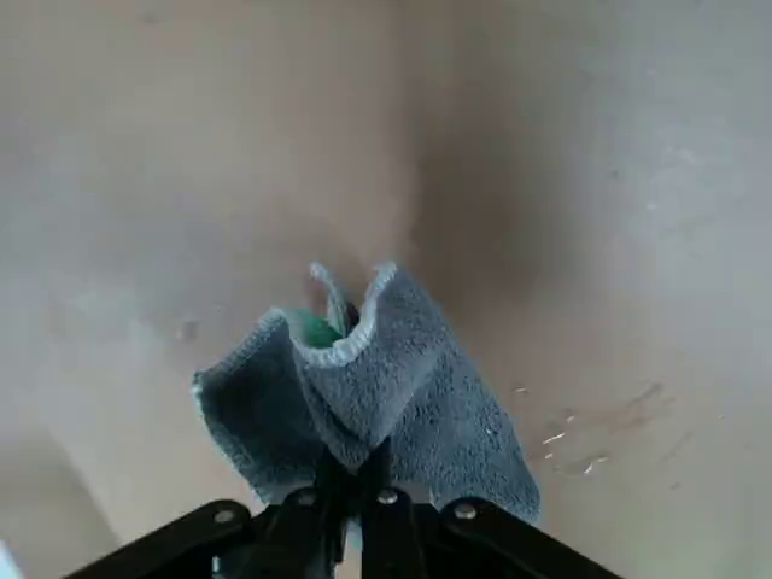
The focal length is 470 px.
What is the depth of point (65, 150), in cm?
22.9
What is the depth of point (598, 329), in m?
0.299
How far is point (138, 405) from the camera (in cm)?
28.7
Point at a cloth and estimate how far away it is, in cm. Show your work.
Pixel: (291, 395)
Edge pixels: (261, 497), (471, 362)
Apparent size = sqrt((471 - 261)**2 + (497 - 362)**2) = 250 px
True size ~ 9.0 cm
Distance = focal length * true size / apparent size = 470 * 9.0 / 250 = 16.9 cm
